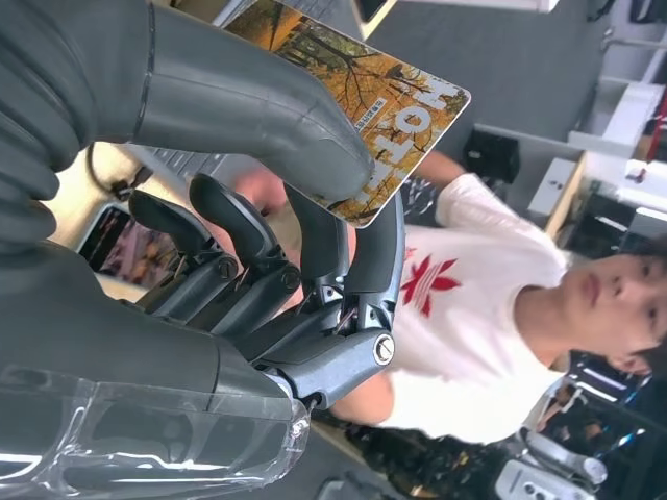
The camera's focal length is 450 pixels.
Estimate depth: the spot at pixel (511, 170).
Maybe 9.4 ft.

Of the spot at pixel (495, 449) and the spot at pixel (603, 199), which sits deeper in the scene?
The more distant is the spot at pixel (603, 199).

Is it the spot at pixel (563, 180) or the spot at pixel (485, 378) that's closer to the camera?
Pretty sure it's the spot at pixel (485, 378).

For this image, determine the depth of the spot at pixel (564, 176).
The depth is 8.6 ft.

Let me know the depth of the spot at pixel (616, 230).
That's 9.1 ft.

